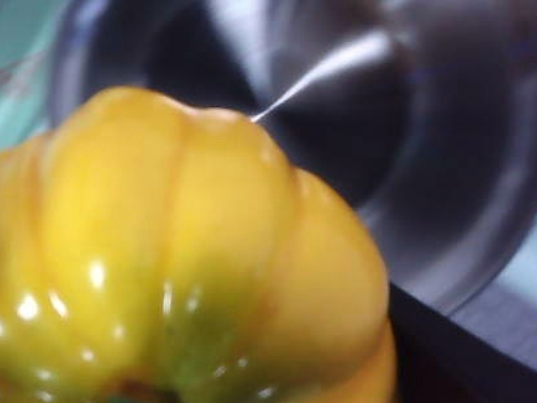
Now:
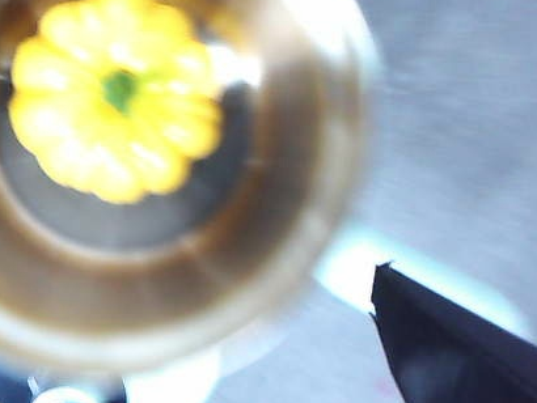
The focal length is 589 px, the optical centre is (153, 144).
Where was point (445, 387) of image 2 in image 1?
on the gripper
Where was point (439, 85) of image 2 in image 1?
out of view
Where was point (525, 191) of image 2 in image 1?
out of view
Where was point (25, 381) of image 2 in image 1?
hidden
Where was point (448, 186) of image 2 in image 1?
out of view
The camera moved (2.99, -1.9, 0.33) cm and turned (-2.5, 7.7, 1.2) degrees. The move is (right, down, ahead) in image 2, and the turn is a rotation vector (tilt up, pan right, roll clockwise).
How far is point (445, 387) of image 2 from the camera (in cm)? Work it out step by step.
In image 1: it moves with the camera, so can't triangulate
Estimated depth ≈ 9.6 cm
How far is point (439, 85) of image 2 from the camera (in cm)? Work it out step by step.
In image 1: out of view, so can't triangulate
Estimated depth ≈ 31.5 cm
